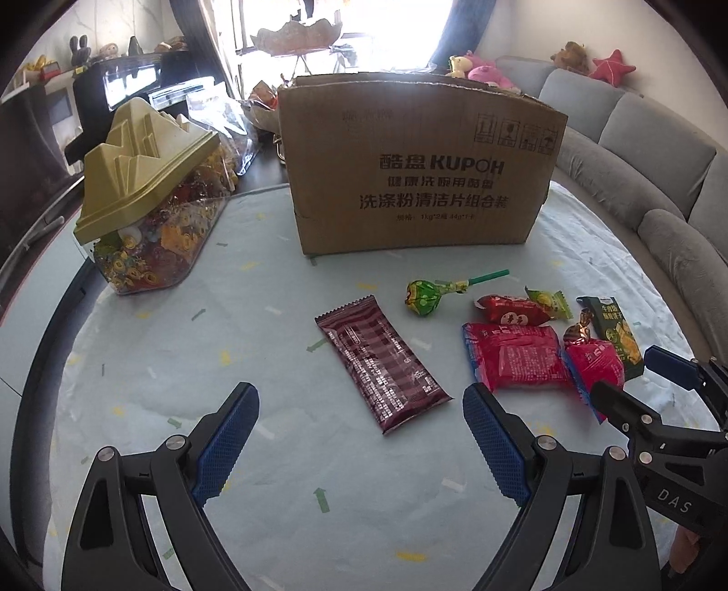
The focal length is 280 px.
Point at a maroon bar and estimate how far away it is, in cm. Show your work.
Location: (380, 362)
Edge pixels: (351, 378), (406, 344)
Size in the image = √((406 − 351)² + (378 − 344)²) = 65 px
Actual size ≈ 4.1 cm
Distance from the camera = focal length × actual size ÷ size in the image = 280 × 4.1 ÷ 65 = 17.7 cm
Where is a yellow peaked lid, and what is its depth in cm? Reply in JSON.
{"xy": [146, 196], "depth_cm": 16.3}
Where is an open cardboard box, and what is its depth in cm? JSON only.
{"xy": [419, 168], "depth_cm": 18.6}
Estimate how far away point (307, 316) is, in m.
0.203
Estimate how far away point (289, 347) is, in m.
0.187
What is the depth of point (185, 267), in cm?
23.8
